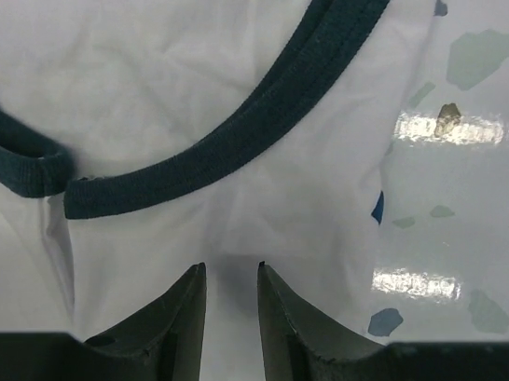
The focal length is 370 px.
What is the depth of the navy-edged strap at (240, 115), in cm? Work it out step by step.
True size ≈ 12.9 cm
Edges: (93, 217), (378, 20)
Apparent size = √((378 - 93)² + (217 - 20)²) = 346 px
Depth = focal length · true size / apparent size = 370 · 12.9 / 346 = 13.8 cm
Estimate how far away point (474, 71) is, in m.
0.13
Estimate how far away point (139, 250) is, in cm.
17.0
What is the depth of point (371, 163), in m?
0.14
